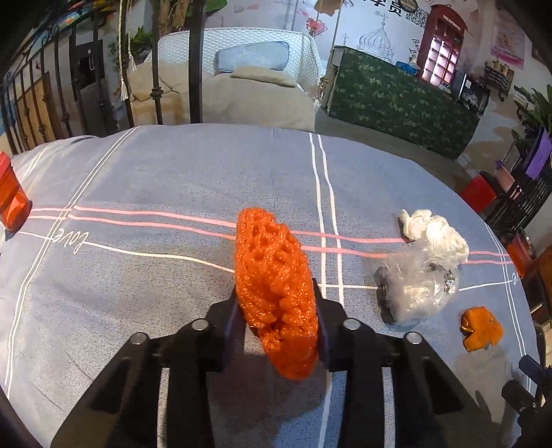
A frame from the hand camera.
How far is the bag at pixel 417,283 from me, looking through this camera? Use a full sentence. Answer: The picture puts the bag at pixel 417,283 at a depth of 4.7 in.
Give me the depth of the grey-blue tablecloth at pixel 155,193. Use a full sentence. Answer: The grey-blue tablecloth at pixel 155,193 appears at a camera distance of 7.0 in.
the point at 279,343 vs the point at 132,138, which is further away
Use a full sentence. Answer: Of the point at 279,343 and the point at 132,138, the more remote from the camera is the point at 132,138.
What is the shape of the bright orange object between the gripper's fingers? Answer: It is long and roughly oval, with a bumpy surface.
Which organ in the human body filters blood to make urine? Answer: The kidney
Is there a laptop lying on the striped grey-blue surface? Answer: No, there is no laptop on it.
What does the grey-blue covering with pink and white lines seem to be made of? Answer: Fabric
